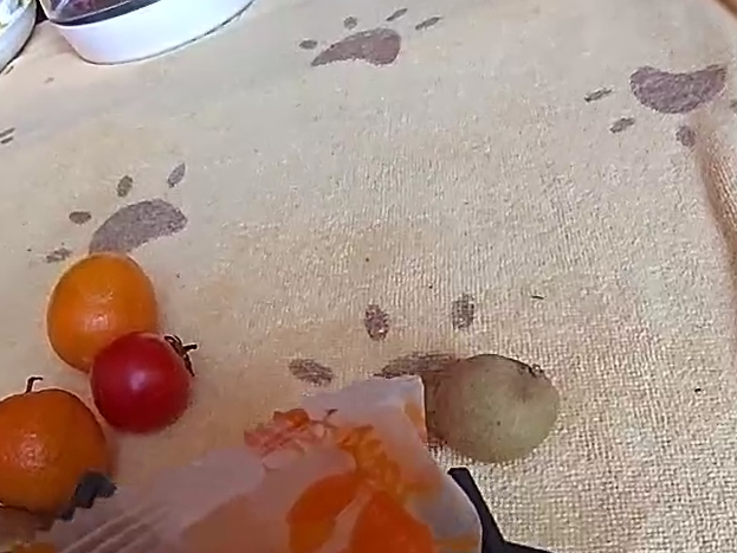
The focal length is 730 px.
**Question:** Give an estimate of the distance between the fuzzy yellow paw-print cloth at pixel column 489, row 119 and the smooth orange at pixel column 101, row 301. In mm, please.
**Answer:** Looks like 165 mm.

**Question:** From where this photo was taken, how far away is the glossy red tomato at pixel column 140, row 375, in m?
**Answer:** Looks like 0.204 m.

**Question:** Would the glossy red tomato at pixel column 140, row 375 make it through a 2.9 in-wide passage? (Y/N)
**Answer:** Y

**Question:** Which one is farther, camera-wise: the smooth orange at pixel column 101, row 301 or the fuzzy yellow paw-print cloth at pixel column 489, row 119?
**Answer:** That's the fuzzy yellow paw-print cloth.

